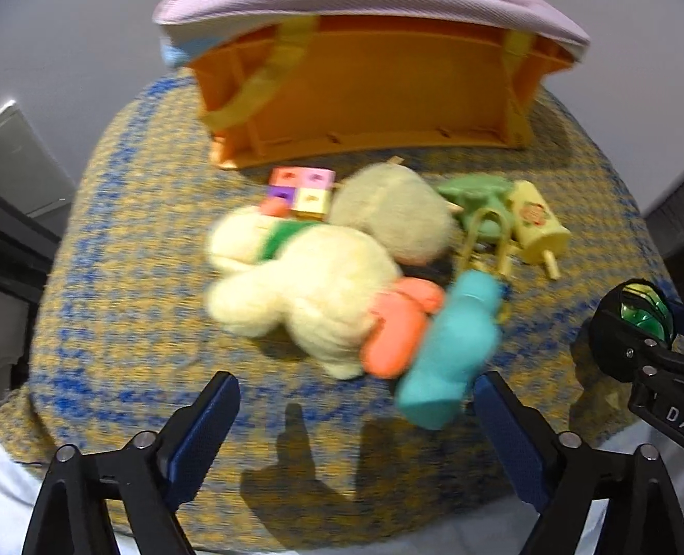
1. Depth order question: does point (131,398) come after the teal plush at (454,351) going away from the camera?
Yes.
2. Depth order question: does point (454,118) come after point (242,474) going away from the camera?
Yes.
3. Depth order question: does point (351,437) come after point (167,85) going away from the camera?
No.
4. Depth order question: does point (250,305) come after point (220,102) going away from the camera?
No.
